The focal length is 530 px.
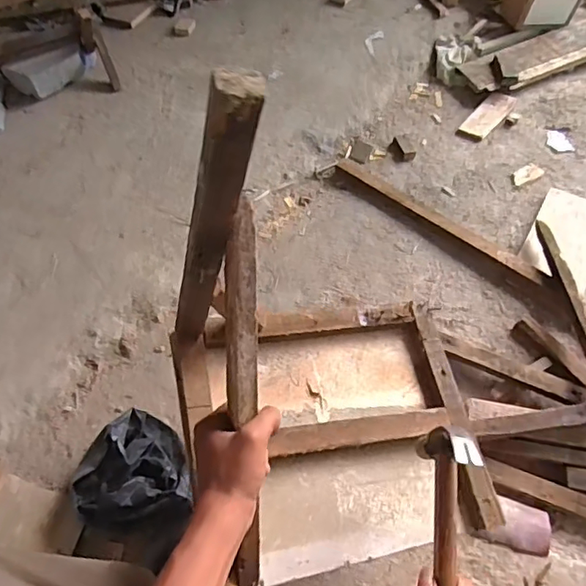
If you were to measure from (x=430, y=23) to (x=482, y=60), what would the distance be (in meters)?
0.222

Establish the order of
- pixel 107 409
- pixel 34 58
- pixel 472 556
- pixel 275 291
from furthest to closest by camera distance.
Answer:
1. pixel 34 58
2. pixel 275 291
3. pixel 107 409
4. pixel 472 556

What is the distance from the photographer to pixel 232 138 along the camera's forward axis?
0.338 metres

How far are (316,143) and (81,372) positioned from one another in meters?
0.688

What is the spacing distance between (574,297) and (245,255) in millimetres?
676

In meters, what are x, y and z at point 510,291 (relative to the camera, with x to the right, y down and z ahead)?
(0.397, -0.002, 0.974)

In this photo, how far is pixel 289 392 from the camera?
0.628m

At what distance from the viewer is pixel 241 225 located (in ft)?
1.389

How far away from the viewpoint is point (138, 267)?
1.004 metres

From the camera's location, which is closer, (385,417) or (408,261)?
(385,417)

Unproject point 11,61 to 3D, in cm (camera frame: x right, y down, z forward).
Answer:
(-67.6, -55.6, 127.8)

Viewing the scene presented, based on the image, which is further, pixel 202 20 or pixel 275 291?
pixel 202 20

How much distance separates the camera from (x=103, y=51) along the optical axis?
1.317 m

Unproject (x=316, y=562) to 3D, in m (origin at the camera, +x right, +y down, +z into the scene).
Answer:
(0.024, 0.279, 0.552)

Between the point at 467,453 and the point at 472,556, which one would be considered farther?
the point at 472,556

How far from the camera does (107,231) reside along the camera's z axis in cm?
104.6

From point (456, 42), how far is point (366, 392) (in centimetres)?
108.3

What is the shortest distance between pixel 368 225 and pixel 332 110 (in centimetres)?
33.0

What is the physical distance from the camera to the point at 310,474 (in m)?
0.586

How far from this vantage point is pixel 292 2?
59.73 inches

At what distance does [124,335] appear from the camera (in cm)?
93.4

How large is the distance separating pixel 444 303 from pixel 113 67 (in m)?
1.005

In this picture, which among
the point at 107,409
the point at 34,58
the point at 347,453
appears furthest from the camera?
the point at 34,58
